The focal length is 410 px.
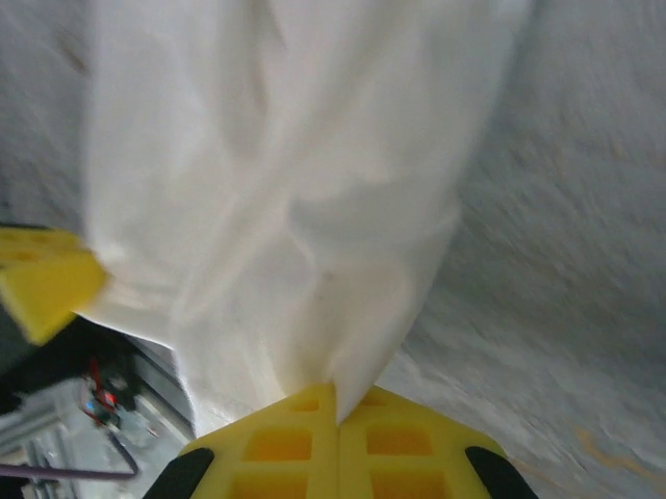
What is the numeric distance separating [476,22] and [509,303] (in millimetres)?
70

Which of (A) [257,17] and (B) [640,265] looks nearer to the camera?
(B) [640,265]

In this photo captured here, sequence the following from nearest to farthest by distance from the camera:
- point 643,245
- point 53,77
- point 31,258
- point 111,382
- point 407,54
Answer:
point 643,245 → point 407,54 → point 31,258 → point 53,77 → point 111,382

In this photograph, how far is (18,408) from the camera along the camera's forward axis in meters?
0.34

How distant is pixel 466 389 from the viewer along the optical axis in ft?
0.40

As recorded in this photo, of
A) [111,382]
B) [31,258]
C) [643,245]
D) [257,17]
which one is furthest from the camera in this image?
[111,382]

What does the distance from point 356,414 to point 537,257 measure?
0.06 m

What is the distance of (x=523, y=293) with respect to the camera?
0.340ft

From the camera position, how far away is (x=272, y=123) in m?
0.14

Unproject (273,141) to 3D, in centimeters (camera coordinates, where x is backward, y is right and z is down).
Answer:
(-14.3, -2.2, -3.8)

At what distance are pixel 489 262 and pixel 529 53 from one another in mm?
51

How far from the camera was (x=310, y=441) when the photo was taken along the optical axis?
6.9 centimetres

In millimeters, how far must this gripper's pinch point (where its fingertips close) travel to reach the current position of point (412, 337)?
45

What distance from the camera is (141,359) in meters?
0.32

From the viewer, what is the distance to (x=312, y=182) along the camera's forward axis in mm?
133

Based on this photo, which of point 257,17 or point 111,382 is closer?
point 257,17

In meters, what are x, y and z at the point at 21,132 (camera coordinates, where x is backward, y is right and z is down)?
(-0.406, -0.316, -0.119)

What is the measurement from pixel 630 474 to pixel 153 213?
0.652 feet

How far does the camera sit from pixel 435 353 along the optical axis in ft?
0.41

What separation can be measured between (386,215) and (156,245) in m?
0.12

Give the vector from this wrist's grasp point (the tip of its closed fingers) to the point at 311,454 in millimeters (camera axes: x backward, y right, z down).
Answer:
(30, -5, -4)

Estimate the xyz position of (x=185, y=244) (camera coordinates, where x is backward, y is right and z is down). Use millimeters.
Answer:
(-183, -67, -2)

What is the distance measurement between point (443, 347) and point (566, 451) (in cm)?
4.0

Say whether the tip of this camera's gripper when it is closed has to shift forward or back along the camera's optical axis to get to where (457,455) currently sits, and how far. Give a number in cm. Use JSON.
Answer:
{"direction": "back", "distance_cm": 3.2}

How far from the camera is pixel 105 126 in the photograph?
24.3 cm

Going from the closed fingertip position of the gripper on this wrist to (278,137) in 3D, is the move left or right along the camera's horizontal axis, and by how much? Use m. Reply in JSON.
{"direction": "left", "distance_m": 0.020}

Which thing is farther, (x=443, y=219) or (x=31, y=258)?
(x=31, y=258)
